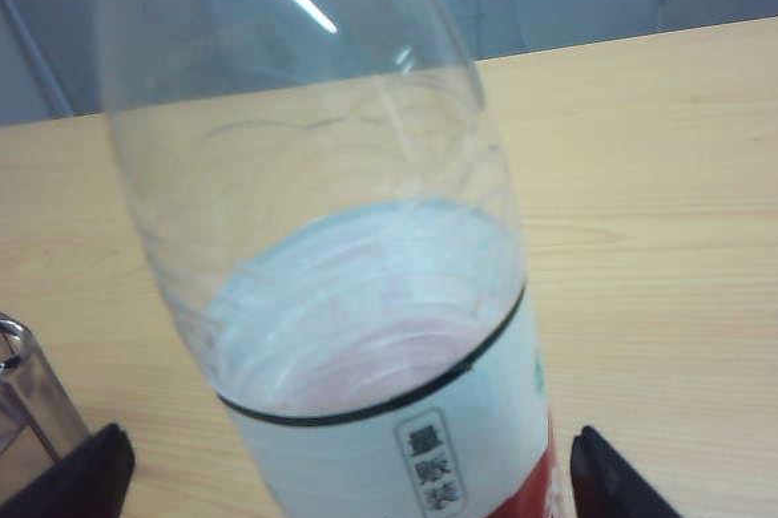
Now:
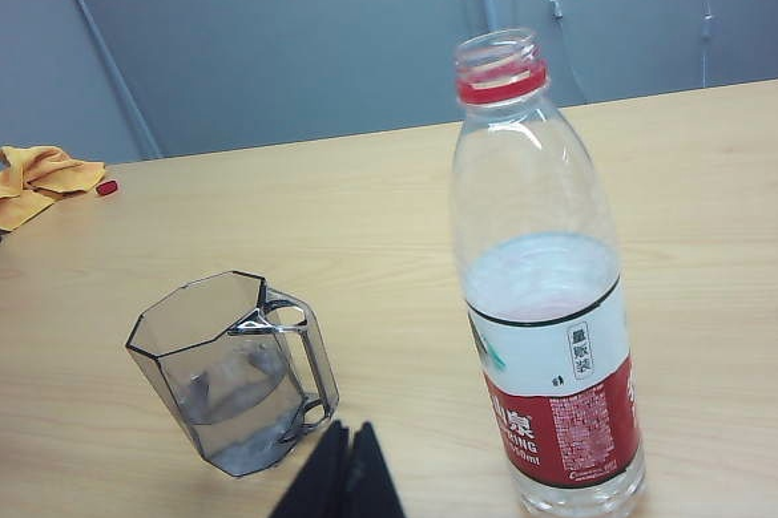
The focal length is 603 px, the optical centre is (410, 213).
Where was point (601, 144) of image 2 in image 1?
[542, 96]
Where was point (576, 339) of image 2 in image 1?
[419, 447]
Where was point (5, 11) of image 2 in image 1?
out of view
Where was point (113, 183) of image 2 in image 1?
out of view
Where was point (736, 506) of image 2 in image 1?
out of view
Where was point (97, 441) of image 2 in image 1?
out of view
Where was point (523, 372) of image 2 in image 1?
[317, 515]
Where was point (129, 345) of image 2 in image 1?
out of view
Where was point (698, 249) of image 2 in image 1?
[662, 225]
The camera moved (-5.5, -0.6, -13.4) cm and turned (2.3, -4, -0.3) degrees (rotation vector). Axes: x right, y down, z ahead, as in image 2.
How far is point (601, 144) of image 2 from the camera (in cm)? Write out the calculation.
Match in image 1: (542, 96)
Lens distortion: small
Corrected for the turn = (542, 96) rotated by (-2.3, 4, 0.3) degrees = (586, 120)
Parallax in y = 120 - 144 = -24 px
Pixels from centre = 120 - 213 = -93 px
Depth = (focal length * move down - pixels from centre * move ahead) / parallax = (603 * (-0.6) - (-93) * (-13.4)) / (-24) = (-361.8 - 1246.2) / (-24) = -1608 / (-24) = 67.0 cm
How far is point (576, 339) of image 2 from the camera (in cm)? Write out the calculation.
Match in image 1: (419, 447)
Lens distortion: small
Corrected for the turn = (419, 447) rotated by (-2.3, 4, 0.3) degrees = (460, 476)
Parallax in y = 476 - 339 = 137 px
Pixels from centre = 476 - 213 = 263 px
Depth = (focal length * move down - pixels from centre * move ahead) / parallax = (603 * (-0.6) - 263 * (-13.4)) / 137 = (-361.8 - (-3524.2)) / 137 = 3162.4 / 137 = 23.1 cm
